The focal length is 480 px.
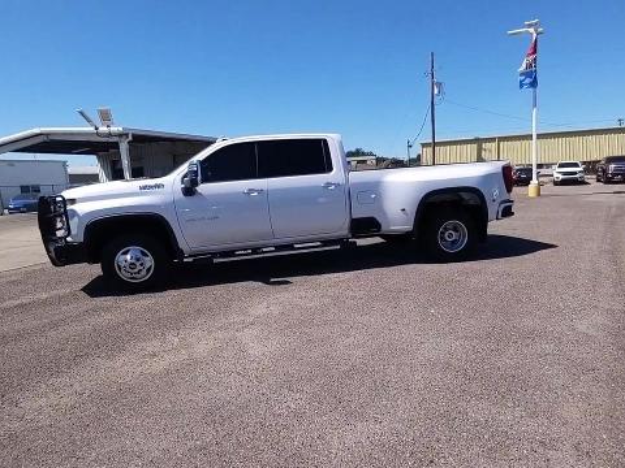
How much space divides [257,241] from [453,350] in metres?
3.52

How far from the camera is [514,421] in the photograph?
9.58 ft

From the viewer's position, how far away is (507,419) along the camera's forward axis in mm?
2949

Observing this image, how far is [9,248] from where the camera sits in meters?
12.8

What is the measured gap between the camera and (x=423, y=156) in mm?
56693

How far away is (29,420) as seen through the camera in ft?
10.8

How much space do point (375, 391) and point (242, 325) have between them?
1937 millimetres

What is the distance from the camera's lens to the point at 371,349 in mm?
4115

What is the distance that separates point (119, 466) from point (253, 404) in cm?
92

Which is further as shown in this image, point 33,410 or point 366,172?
point 366,172

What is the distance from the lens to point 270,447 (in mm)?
2794

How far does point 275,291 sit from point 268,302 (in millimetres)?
460

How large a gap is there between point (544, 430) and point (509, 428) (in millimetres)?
194

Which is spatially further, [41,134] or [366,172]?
[41,134]

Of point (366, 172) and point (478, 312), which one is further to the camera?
point (366, 172)

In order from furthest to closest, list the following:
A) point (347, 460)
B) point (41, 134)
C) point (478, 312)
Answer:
point (41, 134) → point (478, 312) → point (347, 460)

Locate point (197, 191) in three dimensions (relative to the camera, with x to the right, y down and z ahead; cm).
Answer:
(-157, -58, 651)

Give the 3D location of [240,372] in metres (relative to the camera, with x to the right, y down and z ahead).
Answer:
(-0.58, 1.11, 3.81)

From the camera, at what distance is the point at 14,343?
480cm

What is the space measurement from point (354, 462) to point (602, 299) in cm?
386

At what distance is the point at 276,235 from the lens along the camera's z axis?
22.4ft

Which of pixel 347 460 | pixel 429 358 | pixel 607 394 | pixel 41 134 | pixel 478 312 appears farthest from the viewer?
pixel 41 134

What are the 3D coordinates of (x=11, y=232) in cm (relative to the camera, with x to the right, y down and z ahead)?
(-1168, -8, 1850)
